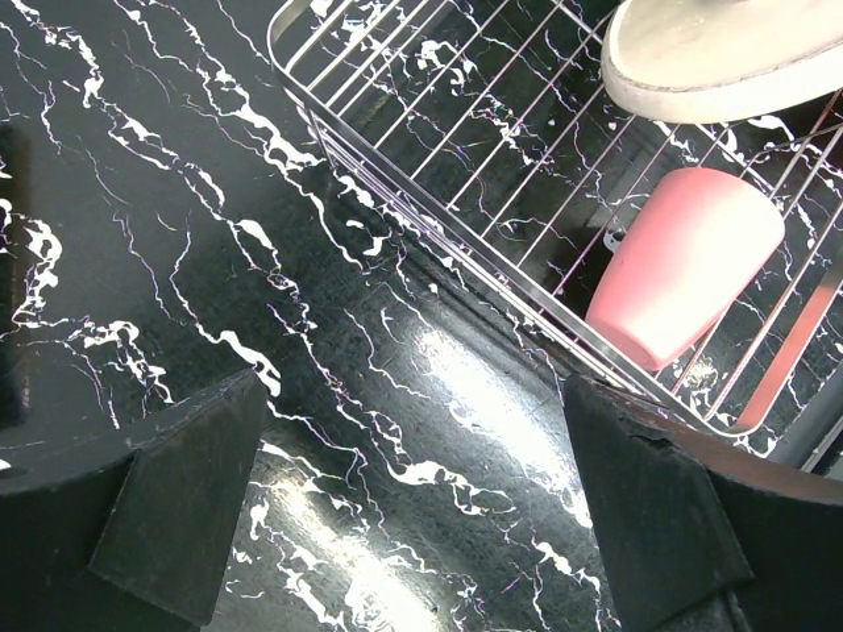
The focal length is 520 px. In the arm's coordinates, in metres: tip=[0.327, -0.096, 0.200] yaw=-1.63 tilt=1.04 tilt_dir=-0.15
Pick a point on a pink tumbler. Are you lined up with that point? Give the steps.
Pink tumbler: pixel (706, 229)
Spot straight below the gripper: (374, 397)
Gap right in the picture ≈ 0.172 m
Gap up in the picture ≈ 0.092 m
Picture right, in the arm's axes = (cos(yaw), sin(yaw)) = (cos(-1.63), sin(-1.63)) = (-0.059, -0.998)
Picture up, in the arm's axes = (-sin(yaw), cos(yaw)) = (0.998, -0.059)
Move = gap right · picture right + gap up · picture up = 0.172 · (-0.059, -0.998) + 0.092 · (0.998, -0.059) = (0.082, -0.177) m
Goal = tip + move = (0.327, -0.096) + (0.082, -0.177) = (0.409, -0.273) m
Distance to move = √(0.082² + (-0.177)²) = 0.195 m
Lined up (within 0.02 m)? 0.195 ≥ 0.02, so no
